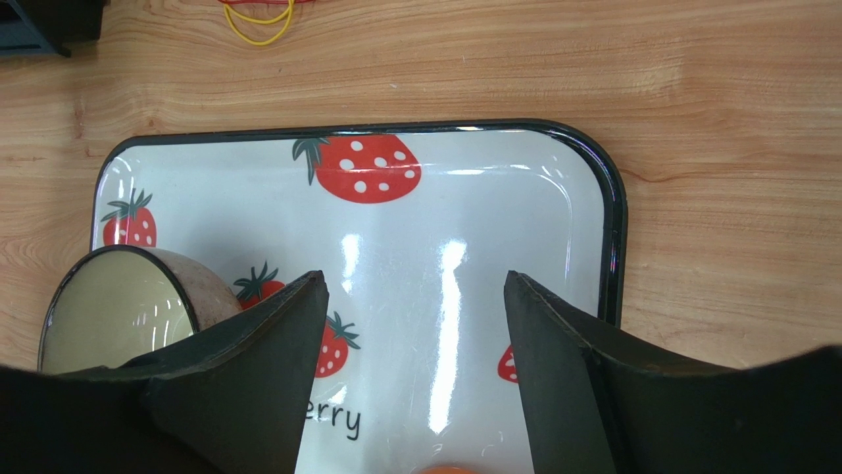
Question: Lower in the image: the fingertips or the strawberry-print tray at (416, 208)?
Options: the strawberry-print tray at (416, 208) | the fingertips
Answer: the fingertips

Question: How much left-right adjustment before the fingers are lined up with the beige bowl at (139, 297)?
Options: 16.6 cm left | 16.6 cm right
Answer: 16.6 cm left

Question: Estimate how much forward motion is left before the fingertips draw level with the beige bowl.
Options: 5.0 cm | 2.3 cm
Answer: 5.0 cm

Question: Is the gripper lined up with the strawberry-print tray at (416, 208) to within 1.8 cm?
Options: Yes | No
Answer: No

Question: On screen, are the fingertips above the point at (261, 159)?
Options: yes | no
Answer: no

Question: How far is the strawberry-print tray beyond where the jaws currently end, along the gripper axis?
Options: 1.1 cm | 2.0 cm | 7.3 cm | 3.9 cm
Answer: 7.3 cm

